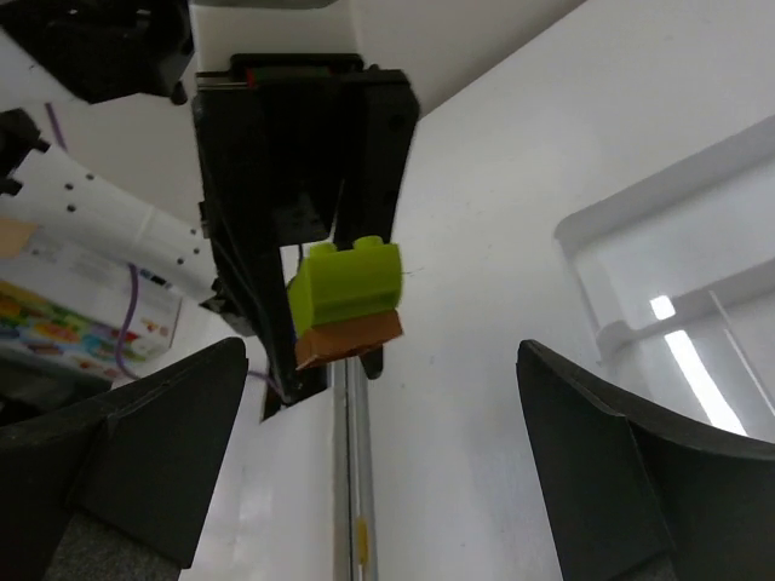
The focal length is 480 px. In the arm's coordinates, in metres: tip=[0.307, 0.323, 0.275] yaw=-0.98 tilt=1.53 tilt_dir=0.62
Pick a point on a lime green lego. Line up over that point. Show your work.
Lime green lego: pixel (345, 285)
Spot straight below the gripper: (613, 504)
Offset right in the image ≈ -0.002 m
Offset up in the image ≈ 0.016 m
Image right, in the arm's axes = (cos(yaw), sin(yaw)) = (cos(-0.98), sin(-0.98)) = (0.557, -0.830)
Image up, in the arm's axes = (-sin(yaw), cos(yaw)) = (0.830, 0.557)
Move = offset right × image right + offset up × image up = -0.002 × (0.557, -0.830) + 0.016 × (0.830, 0.557) = (0.012, 0.011) m
Target = tip + move = (0.307, 0.323) + (0.012, 0.011) = (0.319, 0.334) m
Distance to move = √(0.012² + 0.011²) = 0.016 m
Already lined up (within 0.02 m)? 0.016 < 0.02, so yes
